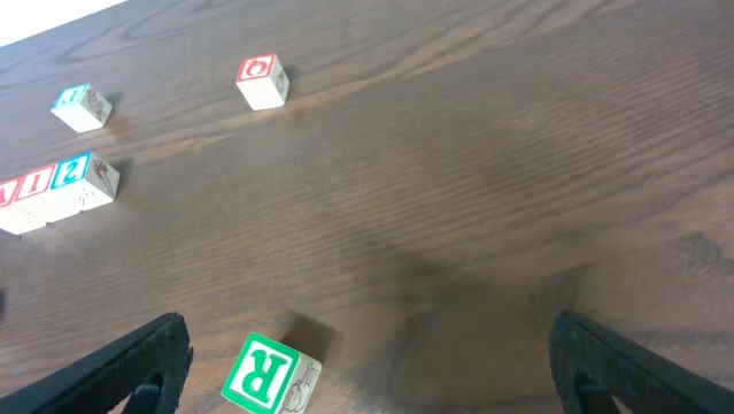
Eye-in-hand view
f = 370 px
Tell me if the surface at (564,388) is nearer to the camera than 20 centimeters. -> Yes
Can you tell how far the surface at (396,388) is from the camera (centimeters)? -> Roughly 17.9 centimeters
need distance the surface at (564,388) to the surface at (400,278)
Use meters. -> Roughly 0.123 meters
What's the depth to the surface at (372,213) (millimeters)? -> Roughly 234 millimeters
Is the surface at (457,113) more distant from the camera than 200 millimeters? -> Yes
